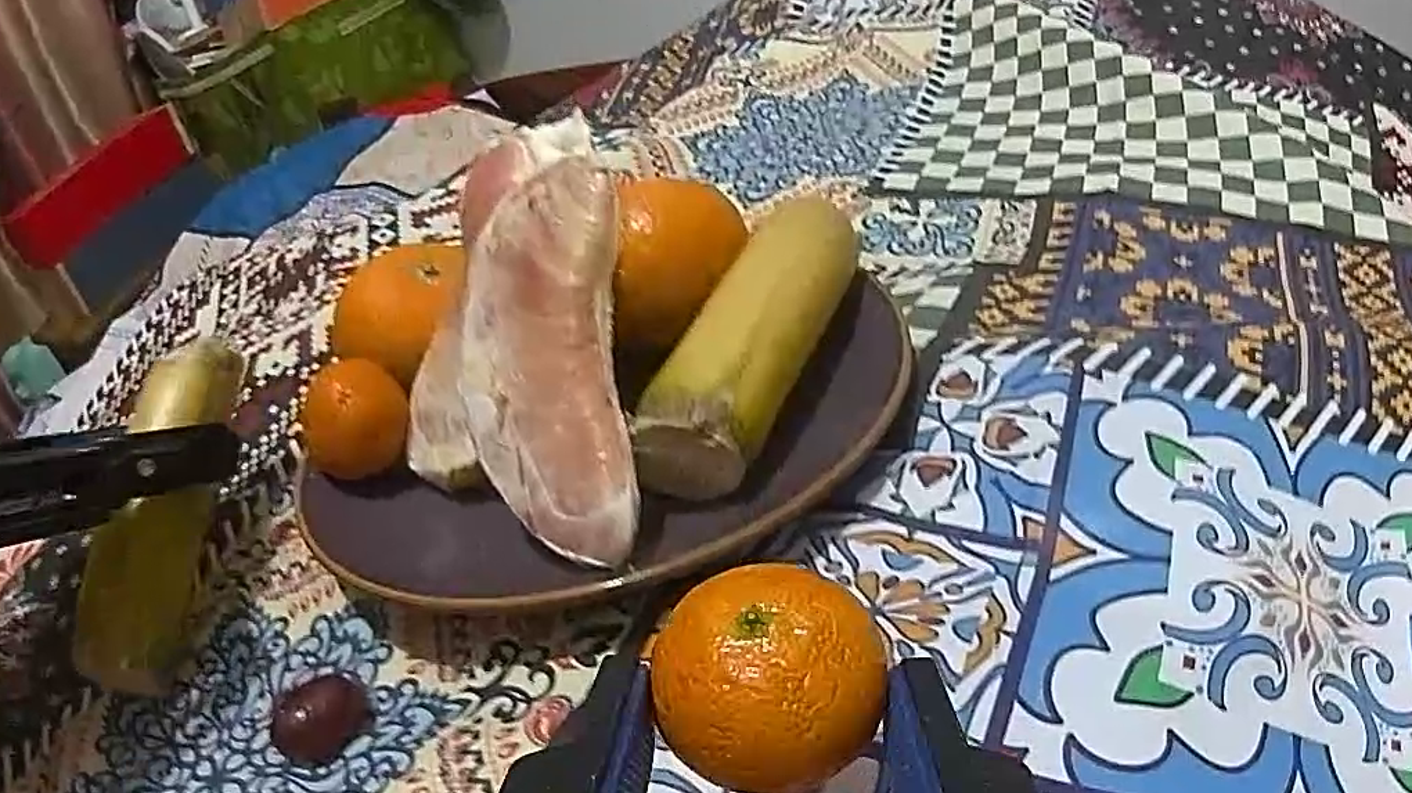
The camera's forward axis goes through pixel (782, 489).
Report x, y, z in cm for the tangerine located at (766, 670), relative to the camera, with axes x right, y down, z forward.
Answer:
(0.1, 2.5, 11.1)
